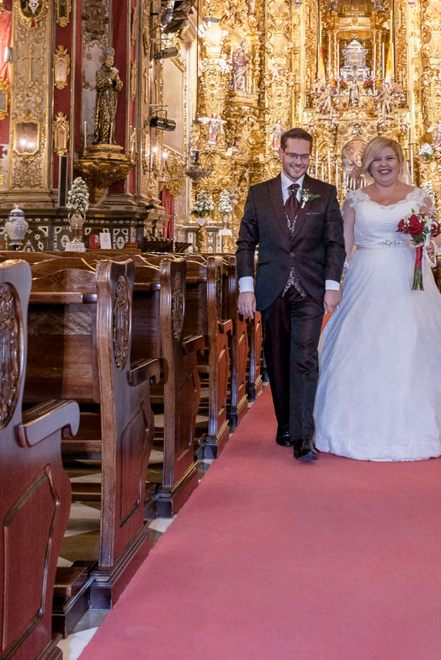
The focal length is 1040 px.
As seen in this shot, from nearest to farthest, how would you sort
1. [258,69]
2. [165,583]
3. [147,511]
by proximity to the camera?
[165,583] < [147,511] < [258,69]

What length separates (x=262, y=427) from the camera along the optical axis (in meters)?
6.98

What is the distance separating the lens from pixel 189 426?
519 cm

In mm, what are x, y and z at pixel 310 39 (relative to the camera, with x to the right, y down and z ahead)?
(2035, -6652, 23119)

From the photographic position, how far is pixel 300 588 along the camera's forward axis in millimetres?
3507

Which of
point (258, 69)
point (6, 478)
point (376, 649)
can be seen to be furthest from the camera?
point (258, 69)

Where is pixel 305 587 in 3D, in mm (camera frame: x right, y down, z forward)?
(284, 827, 3521)

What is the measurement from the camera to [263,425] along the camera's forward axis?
706 centimetres

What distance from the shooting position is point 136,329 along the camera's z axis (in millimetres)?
4518

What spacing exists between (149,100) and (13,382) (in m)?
13.4

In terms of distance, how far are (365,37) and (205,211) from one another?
25.8 feet

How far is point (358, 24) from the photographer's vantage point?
2361cm

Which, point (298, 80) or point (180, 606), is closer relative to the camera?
point (180, 606)

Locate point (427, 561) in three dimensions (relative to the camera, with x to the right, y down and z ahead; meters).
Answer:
(0.74, 0.81, 3.77)

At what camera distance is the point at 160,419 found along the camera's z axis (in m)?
6.74

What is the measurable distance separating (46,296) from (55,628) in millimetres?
973

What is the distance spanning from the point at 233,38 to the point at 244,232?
17321 mm

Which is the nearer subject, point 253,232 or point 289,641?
point 289,641

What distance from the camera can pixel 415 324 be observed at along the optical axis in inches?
226

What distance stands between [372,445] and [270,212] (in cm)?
136

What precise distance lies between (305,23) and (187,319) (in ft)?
61.0

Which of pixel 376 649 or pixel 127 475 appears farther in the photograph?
pixel 127 475

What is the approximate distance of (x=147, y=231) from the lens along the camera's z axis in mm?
14992
